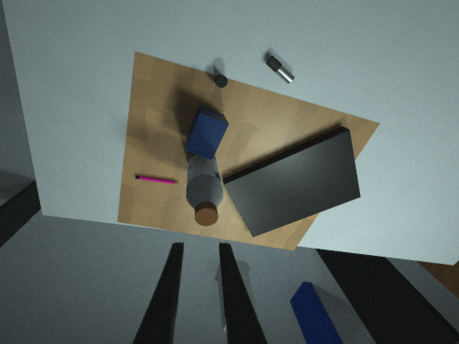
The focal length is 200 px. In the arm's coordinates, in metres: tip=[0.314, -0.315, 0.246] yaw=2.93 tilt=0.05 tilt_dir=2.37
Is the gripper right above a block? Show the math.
Block: pixel (206, 132)
Going straight down, the gripper lands at: (197, 127)
Offset right in the image ≈ 0.014 m
Offset up in the image ≈ -0.006 m
Image right, in the arm's axes = (cos(yaw), sin(yaw)) = (cos(2.93), sin(2.93)) = (-0.978, 0.210)
Image up, in the arm's axes = (-sin(yaw), cos(yaw)) = (-0.210, -0.978)
Move = offset right · image right + offset up · image up = 0.014 · (-0.978, 0.210) + (-0.006) · (-0.210, -0.978) = (-0.012, 0.009) m
New position = tip + move = (0.314, -0.315) + (-0.012, 0.009) = (0.302, -0.306) m
Length of the move = √((-0.012)² + 0.009²) = 0.015 m
Lined up (within 0.02 m)? 0.015 < 0.02, so yes
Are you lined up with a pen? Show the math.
Pen: pixel (156, 179)
Going straight down, the gripper lands at: (197, 127)
Offset right in the image ≈ -0.081 m
Offset up in the image ≈ -0.123 m
Image right, in the arm's axes = (cos(yaw), sin(yaw)) = (cos(2.93), sin(2.93)) = (-0.978, 0.210)
Image up, in the arm's axes = (-sin(yaw), cos(yaw)) = (-0.210, -0.978)
Move = offset right · image right + offset up · image up = -0.081 · (-0.978, 0.210) + (-0.123) · (-0.210, -0.978) = (0.105, 0.103) m
New position = tip + move = (0.314, -0.315) + (0.105, 0.103) = (0.419, -0.212) m
Length of the move = √(0.105² + 0.103²) = 0.147 m
Lined up (within 0.02 m)? 0.147 ≥ 0.02, so no
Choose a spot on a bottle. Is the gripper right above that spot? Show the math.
Bottle: pixel (204, 189)
Going straight down, the gripper lands at: (197, 127)
Offset right in the image ≈ 0.009 m
Offset up in the image ≈ -0.069 m
Image right, in the arm's axes = (cos(yaw), sin(yaw)) = (cos(2.93), sin(2.93)) = (-0.978, 0.210)
Image up, in the arm's axes = (-sin(yaw), cos(yaw)) = (-0.210, -0.978)
Move = offset right · image right + offset up · image up = 0.009 · (-0.978, 0.210) + (-0.069) · (-0.210, -0.978) = (0.006, 0.069) m
New position = tip + move = (0.314, -0.315) + (0.006, 0.069) = (0.320, -0.246) m
Length of the move = √(0.006² + 0.069²) = 0.069 m
Lined up (within 0.02 m)? 0.069 ≥ 0.02, so no
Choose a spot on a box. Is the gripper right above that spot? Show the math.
Box: pixel (296, 183)
Going straight down, the gripper lands at: (197, 127)
Offset right in the image ≈ 0.197 m
Offset up in the image ≈ -0.126 m
Image right, in the arm's axes = (cos(yaw), sin(yaw)) = (cos(2.93), sin(2.93)) = (-0.978, 0.210)
Image up, in the arm's axes = (-sin(yaw), cos(yaw)) = (-0.210, -0.978)
Move = offset right · image right + offset up · image up = 0.197 · (-0.978, 0.210) + (-0.126) · (-0.210, -0.978) = (-0.166, 0.165) m
New position = tip + move = (0.314, -0.315) + (-0.166, 0.165) = (0.148, -0.150) m
Length of the move = √((-0.166)² + 0.165²) = 0.234 m
Lined up (within 0.02 m)? 0.234 ≥ 0.02, so no
